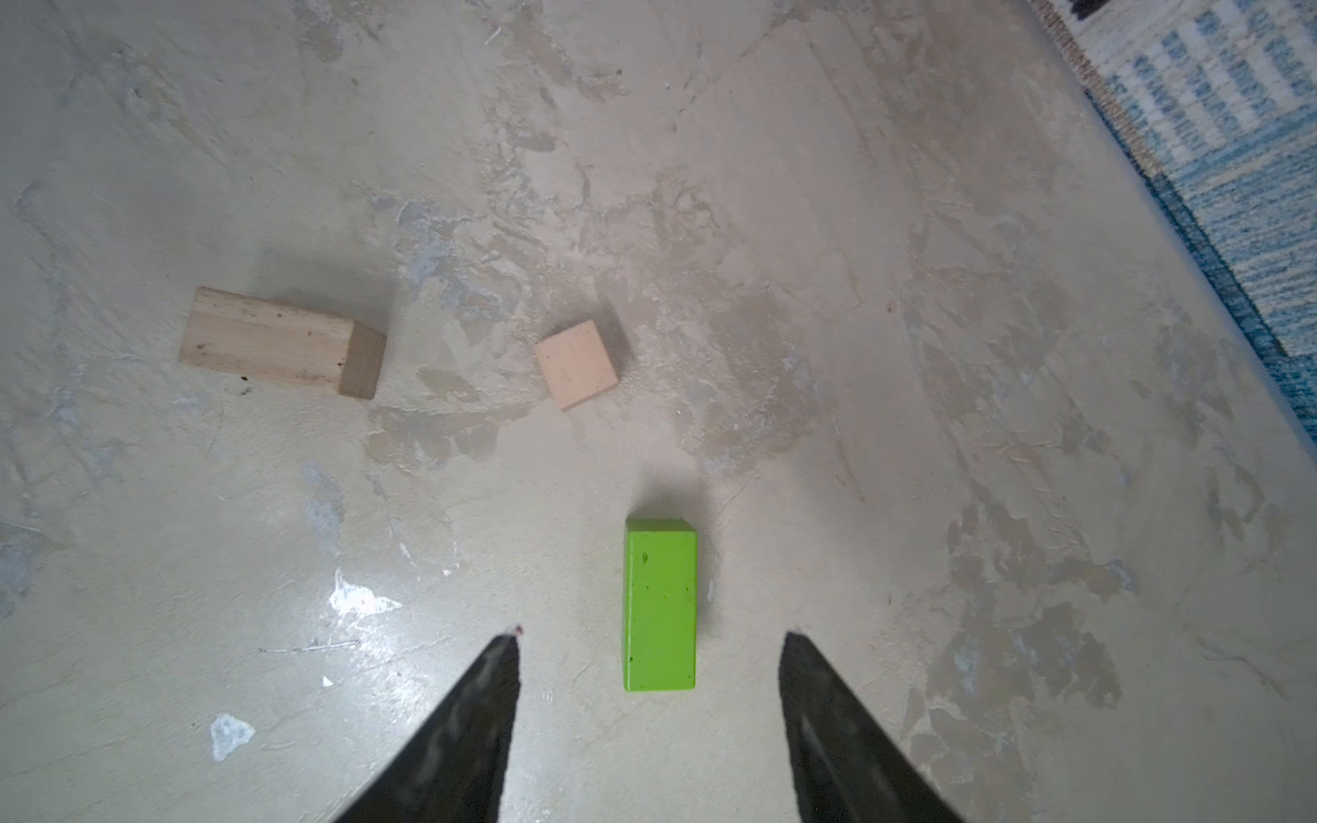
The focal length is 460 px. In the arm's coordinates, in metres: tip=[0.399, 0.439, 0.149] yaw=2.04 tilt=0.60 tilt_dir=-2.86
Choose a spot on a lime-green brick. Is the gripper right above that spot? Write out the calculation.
Lime-green brick: pixel (660, 605)
Where the gripper would land: (612, 551)
Gap right in the picture ≈ 0.019 m
Gap up in the picture ≈ -0.016 m
Picture right, in the arm's axes = (cos(yaw), sin(yaw)) = (cos(2.04), sin(2.04)) = (-0.452, 0.892)
Picture up, in the arm's axes = (-sin(yaw), cos(yaw)) = (-0.892, -0.452)
Move = gap right * picture right + gap up * picture up = 0.019 * (-0.452, 0.892) + (-0.016) * (-0.892, -0.452) = (0.006, 0.024) m
Target = tip + move = (0.399, 0.439) + (0.006, 0.024) = (0.405, 0.463) m
Length of the move = sqrt(0.006^2 + 0.024^2) = 0.025 m
Lined up (within 0.02 m)? 0.025 >= 0.02, so no
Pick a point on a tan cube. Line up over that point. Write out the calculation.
Tan cube: pixel (577, 364)
Where the gripper would land: (612, 551)
Gap right in the picture ≈ -0.017 m
Gap up in the picture ≈ 0.079 m
Picture right, in the arm's axes = (cos(yaw), sin(yaw)) = (cos(2.04), sin(2.04)) = (-0.452, 0.892)
Picture up, in the arm's axes = (-sin(yaw), cos(yaw)) = (-0.892, -0.452)
Move = gap right * picture right + gap up * picture up = -0.017 * (-0.452, 0.892) + 0.079 * (-0.892, -0.452) = (-0.063, -0.051) m
Target = tip + move = (0.399, 0.439) + (-0.063, -0.051) = (0.336, 0.388) m
Length of the move = sqrt((-0.063)^2 + (-0.051)^2) = 0.081 m
Lined up to begin with (within 0.02 m)? 0.081 >= 0.02, so no
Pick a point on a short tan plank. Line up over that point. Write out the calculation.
Short tan plank: pixel (282, 341)
Where the gripper would land: (612, 551)
Gap right in the picture ≈ -0.131 m
Gap up in the picture ≈ 0.083 m
Picture right, in the arm's axes = (cos(yaw), sin(yaw)) = (cos(2.04), sin(2.04)) = (-0.452, 0.892)
Picture up, in the arm's axes = (-sin(yaw), cos(yaw)) = (-0.892, -0.452)
Move = gap right * picture right + gap up * picture up = -0.131 * (-0.452, 0.892) + 0.083 * (-0.892, -0.452) = (-0.015, -0.154) m
Target = tip + move = (0.399, 0.439) + (-0.015, -0.154) = (0.384, 0.285) m
Length of the move = sqrt((-0.015)^2 + (-0.154)^2) = 0.155 m
Lined up to begin with (within 0.02 m)? 0.155 >= 0.02, so no
